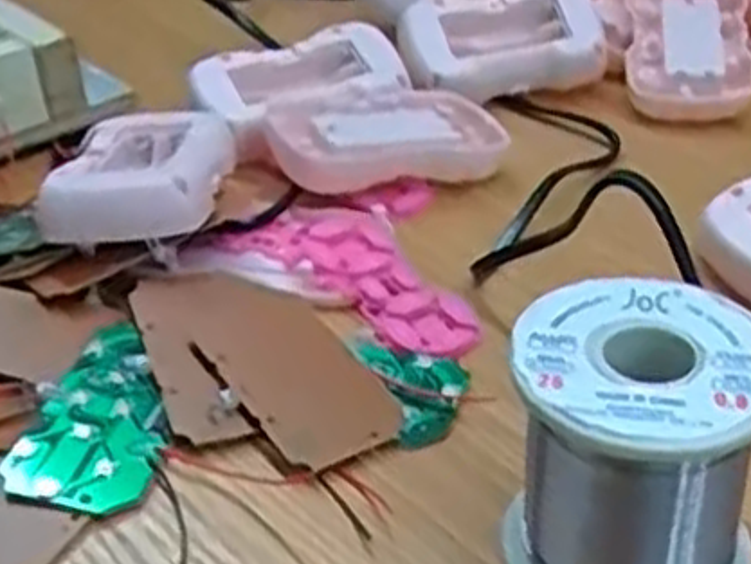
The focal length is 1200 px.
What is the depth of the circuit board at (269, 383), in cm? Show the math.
Opposite edges: (146, 350), (398, 403)
Real span ≈ 7.7 cm
Span in the image = √((398 - 146)² + (403 - 350)²) = 258 px
Distance from the camera = focal length · real span / span in the image = 1200 · 7.7 / 258 = 35.8 cm
